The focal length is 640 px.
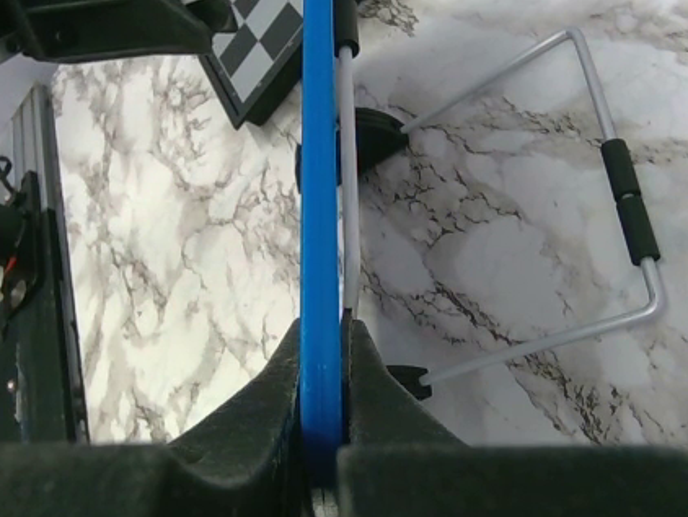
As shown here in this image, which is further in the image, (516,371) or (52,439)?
(52,439)

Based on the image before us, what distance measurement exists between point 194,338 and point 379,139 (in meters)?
0.19

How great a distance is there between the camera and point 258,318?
0.40 meters

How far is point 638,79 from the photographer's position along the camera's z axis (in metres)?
0.27

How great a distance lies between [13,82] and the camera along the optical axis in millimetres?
900

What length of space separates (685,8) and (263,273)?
26.9cm

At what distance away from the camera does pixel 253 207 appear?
0.44m

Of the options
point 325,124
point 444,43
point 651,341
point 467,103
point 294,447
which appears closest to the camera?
point 294,447

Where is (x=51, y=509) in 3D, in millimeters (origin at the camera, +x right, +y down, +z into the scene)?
(-15, 13, 32)

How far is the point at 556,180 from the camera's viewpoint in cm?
28.3

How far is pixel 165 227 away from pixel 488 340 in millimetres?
319

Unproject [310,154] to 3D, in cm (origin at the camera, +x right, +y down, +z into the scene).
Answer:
(-0.6, -1.8, 11.0)

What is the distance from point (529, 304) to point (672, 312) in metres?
0.06

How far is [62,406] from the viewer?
1.729ft

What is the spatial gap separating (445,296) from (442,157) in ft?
0.25

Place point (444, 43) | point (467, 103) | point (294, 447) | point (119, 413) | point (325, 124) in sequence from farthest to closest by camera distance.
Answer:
1. point (119, 413)
2. point (444, 43)
3. point (467, 103)
4. point (325, 124)
5. point (294, 447)

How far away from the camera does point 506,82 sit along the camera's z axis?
319 millimetres

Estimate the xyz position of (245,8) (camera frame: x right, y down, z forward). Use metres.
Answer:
(-0.076, -0.192, 0.492)

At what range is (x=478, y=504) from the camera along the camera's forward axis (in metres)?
0.03

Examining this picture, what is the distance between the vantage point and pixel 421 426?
3.32 inches

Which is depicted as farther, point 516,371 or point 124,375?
point 124,375

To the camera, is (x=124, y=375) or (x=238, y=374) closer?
(x=238, y=374)

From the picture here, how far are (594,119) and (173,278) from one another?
323 millimetres
